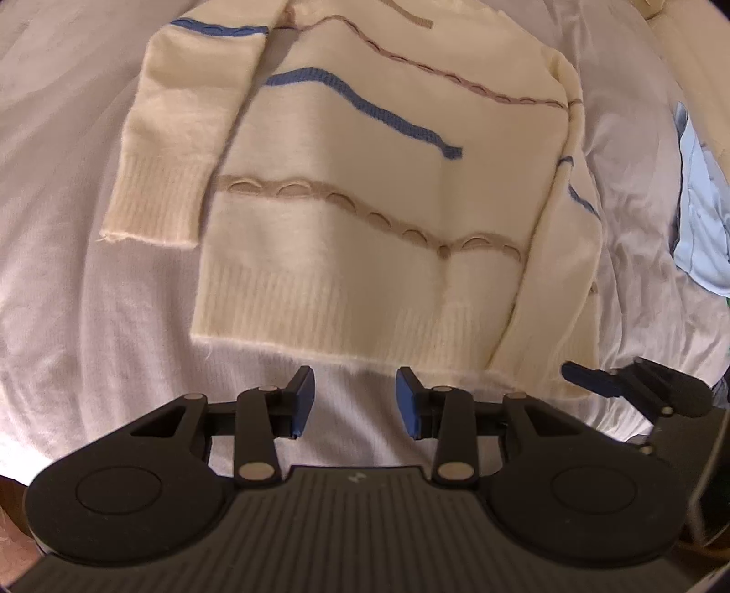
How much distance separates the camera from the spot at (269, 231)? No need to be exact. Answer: I'd say 22 cm.
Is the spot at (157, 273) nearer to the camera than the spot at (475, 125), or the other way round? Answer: Going with the spot at (157, 273).
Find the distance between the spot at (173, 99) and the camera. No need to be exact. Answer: It's 21 cm away.
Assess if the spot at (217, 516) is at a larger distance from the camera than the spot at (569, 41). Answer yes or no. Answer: no
